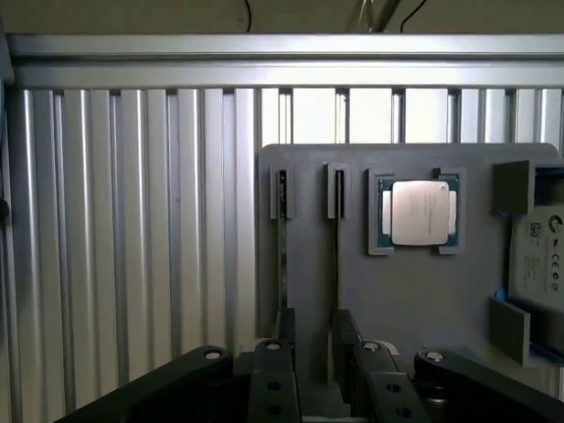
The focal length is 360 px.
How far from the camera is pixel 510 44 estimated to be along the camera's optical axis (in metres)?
0.250

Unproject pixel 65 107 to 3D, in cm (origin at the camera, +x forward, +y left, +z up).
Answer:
(25.5, 15.4, 7.4)

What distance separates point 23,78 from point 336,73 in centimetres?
22.0

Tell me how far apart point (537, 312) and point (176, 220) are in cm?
24.2

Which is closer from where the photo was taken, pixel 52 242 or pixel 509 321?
pixel 509 321

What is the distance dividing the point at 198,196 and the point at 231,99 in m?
0.073

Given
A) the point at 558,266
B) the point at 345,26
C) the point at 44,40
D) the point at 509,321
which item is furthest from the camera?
the point at 345,26

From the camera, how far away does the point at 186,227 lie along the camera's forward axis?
25.7cm

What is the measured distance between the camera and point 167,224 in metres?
0.257

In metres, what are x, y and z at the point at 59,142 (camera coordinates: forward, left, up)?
(0.256, 0.159, 0.050)

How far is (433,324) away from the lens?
25.1 cm

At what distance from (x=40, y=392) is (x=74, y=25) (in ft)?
3.874

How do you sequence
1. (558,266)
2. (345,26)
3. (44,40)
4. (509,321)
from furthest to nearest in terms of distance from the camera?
(345,26) → (44,40) → (509,321) → (558,266)

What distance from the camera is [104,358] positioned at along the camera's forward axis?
0.850 ft

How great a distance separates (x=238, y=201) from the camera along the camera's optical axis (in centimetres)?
25.5

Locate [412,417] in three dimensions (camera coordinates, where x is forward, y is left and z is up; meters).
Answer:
(0.070, -0.026, -0.041)

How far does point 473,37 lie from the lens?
9.86 inches

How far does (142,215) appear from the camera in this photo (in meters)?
0.257

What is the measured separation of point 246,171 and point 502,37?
0.203m

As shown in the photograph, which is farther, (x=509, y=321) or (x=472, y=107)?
(x=472, y=107)

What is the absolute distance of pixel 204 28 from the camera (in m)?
1.095

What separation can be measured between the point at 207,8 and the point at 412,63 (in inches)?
40.63

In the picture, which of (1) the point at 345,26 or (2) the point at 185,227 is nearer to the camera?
(2) the point at 185,227
